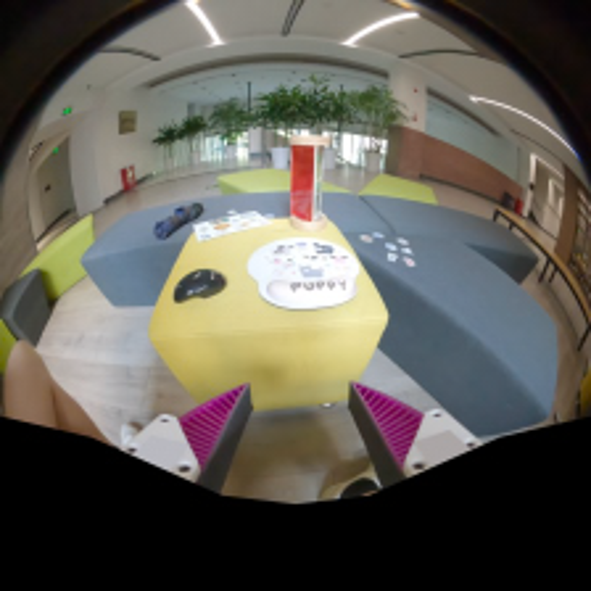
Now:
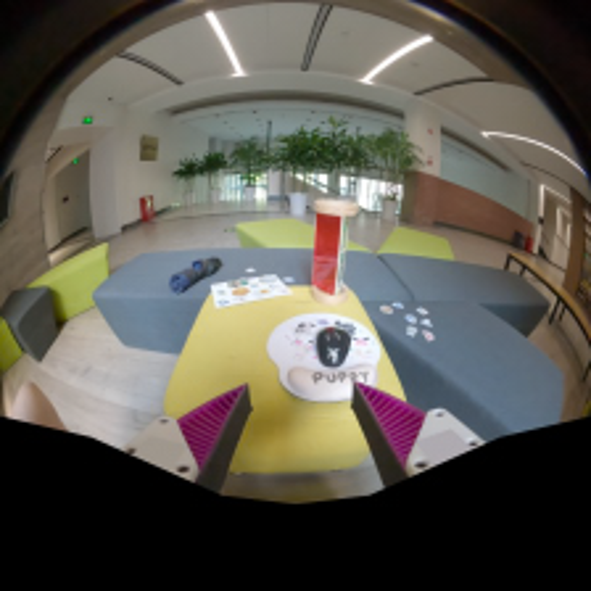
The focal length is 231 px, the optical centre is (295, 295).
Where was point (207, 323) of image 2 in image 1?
[189, 255]
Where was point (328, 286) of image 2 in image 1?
[306, 213]
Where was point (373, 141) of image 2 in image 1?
[355, 96]
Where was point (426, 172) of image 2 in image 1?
[410, 127]
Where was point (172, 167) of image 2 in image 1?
[152, 136]
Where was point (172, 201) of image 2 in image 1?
[153, 169]
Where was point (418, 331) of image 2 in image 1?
[399, 257]
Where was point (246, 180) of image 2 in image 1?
[227, 140]
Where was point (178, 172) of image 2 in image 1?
[157, 140]
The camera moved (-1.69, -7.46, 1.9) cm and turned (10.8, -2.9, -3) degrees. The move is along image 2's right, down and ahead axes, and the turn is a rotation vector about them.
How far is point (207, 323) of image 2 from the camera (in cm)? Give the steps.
Match in image 1: (189, 255)
Lens distortion: too large to triangulate
Depth ≈ 50.3 cm
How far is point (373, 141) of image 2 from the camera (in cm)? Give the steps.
Match in image 1: (355, 96)
Lens distortion: too large to triangulate
Depth ≈ 342.6 cm
